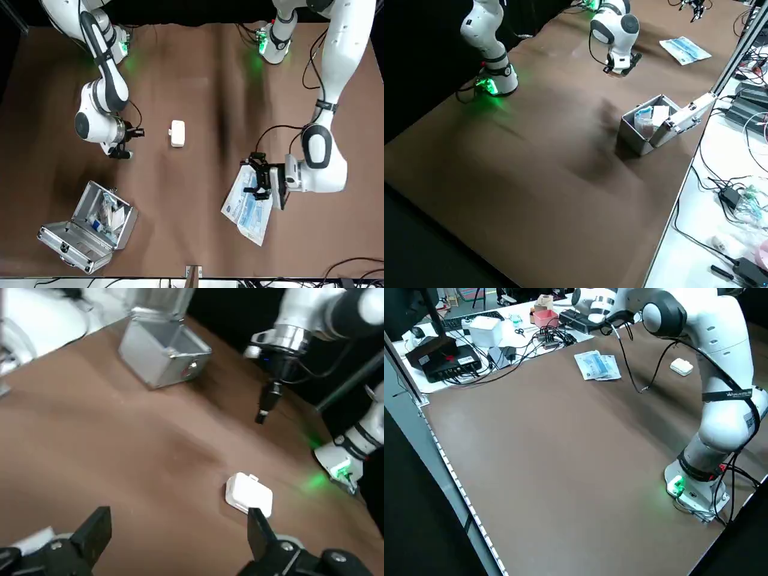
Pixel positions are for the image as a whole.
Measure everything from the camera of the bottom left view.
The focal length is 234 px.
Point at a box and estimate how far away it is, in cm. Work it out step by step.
Location: (249, 495)
Edges: (225, 489), (272, 498)
Size in pixels = sqrt((272 - 225)^2 + (498 - 489)^2) = 48 px
Actual size ≈ 11.4 cm
Depth = focal length * actual size / size in pixels = 234 * 11.4 / 48 = 55.6 cm
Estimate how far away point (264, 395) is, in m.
0.500
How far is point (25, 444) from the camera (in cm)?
37.0
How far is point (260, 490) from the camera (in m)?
0.538
